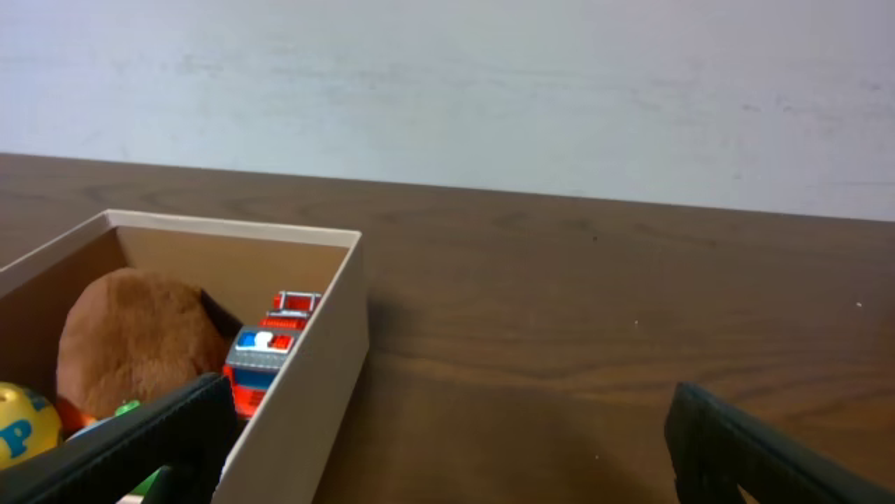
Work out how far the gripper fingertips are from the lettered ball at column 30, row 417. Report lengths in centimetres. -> 22.5 cm
